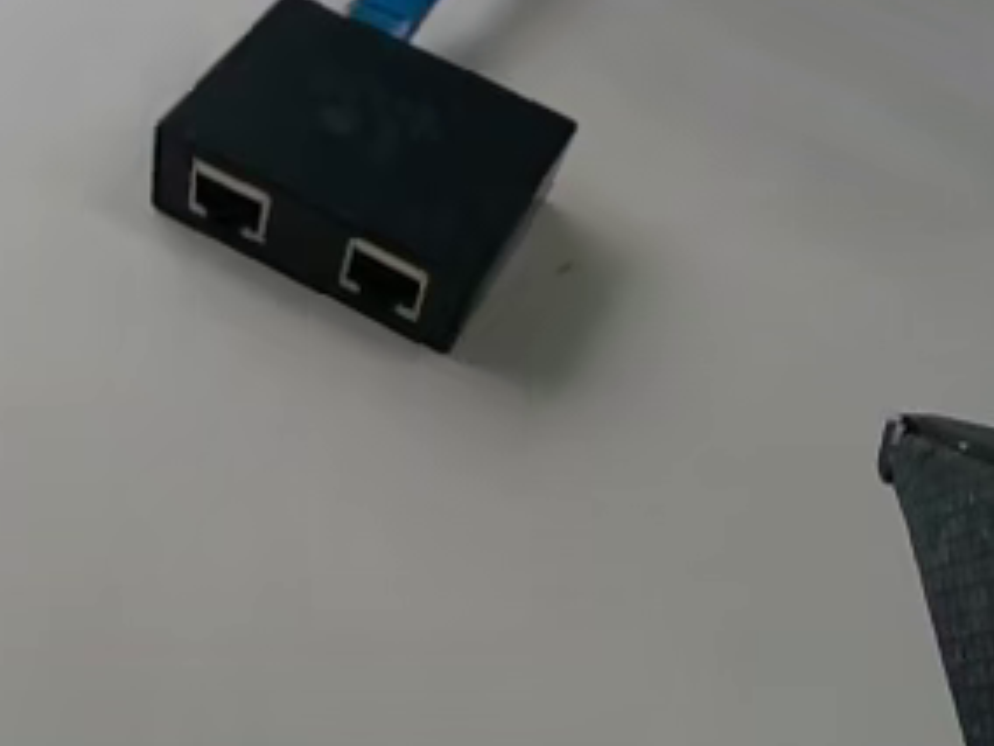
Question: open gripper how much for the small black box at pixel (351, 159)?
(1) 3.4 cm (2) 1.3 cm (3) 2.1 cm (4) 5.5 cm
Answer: (4)

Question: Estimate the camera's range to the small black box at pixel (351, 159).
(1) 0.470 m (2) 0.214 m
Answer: (2)

